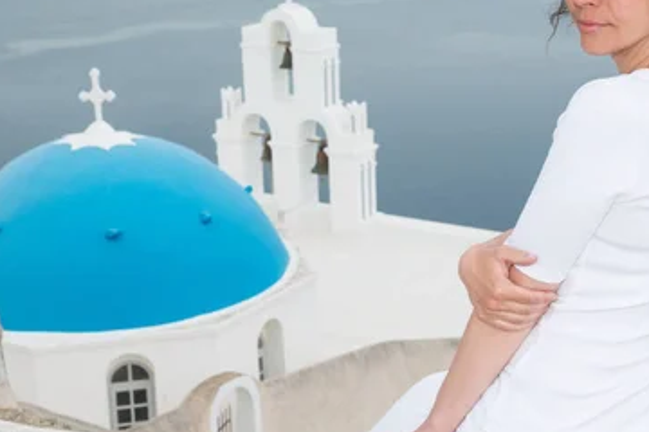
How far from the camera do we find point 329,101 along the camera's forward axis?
19.6m

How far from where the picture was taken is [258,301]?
13.5m

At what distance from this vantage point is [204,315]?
43.0ft

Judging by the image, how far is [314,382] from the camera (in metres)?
14.2

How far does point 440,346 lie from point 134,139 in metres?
4.49

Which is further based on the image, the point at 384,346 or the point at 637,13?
the point at 384,346

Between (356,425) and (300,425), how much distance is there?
700 millimetres

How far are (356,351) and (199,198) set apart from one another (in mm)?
2777

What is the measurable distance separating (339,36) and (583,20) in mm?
61471

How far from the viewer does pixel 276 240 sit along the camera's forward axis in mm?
14592

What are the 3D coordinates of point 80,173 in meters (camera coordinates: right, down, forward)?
(-2.70, -0.47, 13.35)

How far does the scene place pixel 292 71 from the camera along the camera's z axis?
1931cm

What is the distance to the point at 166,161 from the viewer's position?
13.8 meters

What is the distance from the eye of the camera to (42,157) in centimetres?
1374

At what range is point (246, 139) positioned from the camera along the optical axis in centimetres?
2008

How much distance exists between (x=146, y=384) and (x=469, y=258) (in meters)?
10.8

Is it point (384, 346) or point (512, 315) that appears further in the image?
point (384, 346)

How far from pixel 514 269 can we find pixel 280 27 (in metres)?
16.9

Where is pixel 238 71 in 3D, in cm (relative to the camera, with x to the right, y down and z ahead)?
(-425, -720, 6013)

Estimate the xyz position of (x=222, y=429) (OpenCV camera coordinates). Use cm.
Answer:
(-110, 231, 1315)
